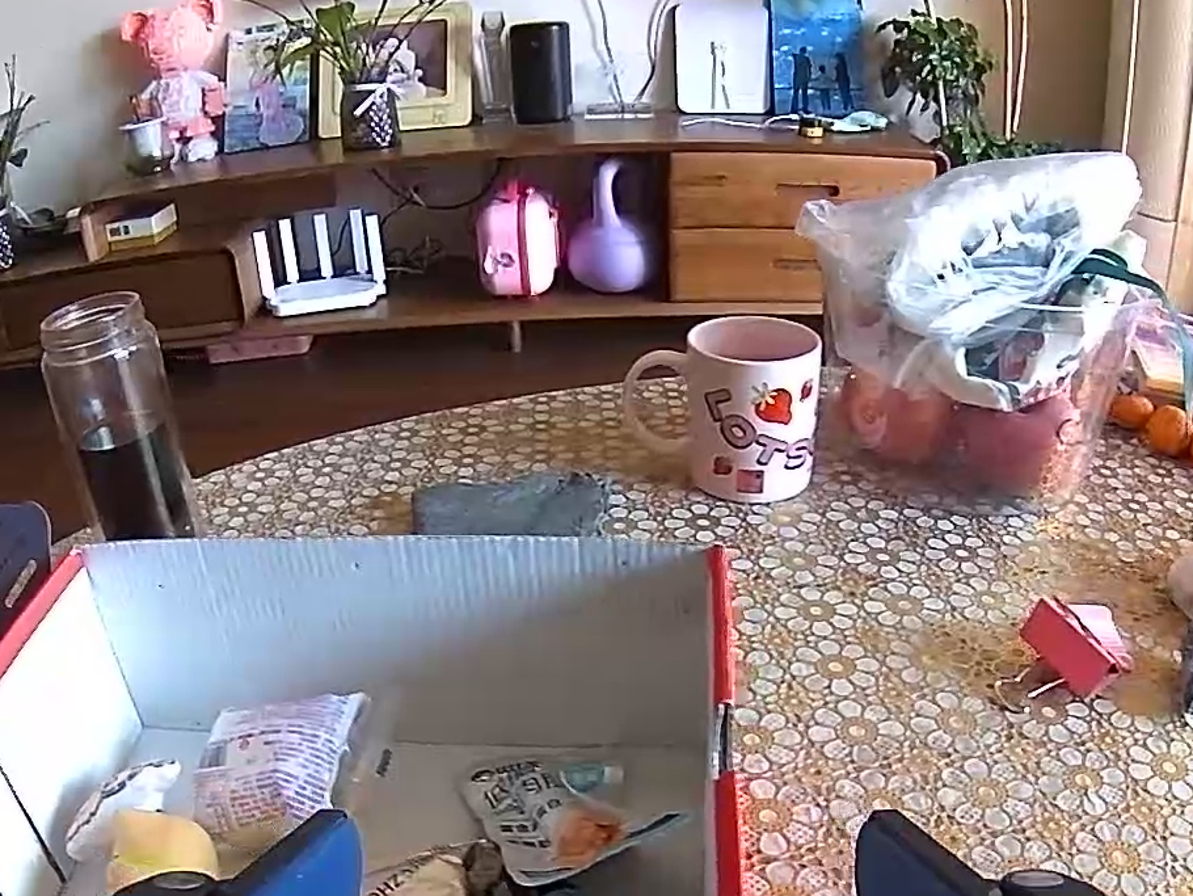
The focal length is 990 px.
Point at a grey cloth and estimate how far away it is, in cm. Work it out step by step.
Pixel: (510, 504)
Edge pixels: (412, 505), (608, 505)
Size in the image = 608 - 412 = 196 px
Physical size ≈ 11.6 cm
Depth = focal length * physical size / size in the image = 990 * 11.6 / 196 = 58.6 cm
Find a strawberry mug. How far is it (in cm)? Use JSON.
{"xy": [751, 407], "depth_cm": 55.0}
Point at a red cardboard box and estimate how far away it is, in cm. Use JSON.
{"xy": [724, 686], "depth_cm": 29.6}
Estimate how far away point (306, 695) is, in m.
0.413
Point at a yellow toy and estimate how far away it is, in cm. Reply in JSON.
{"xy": [155, 846], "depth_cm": 31.7}
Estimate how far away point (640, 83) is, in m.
1.849
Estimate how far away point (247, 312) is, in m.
1.800
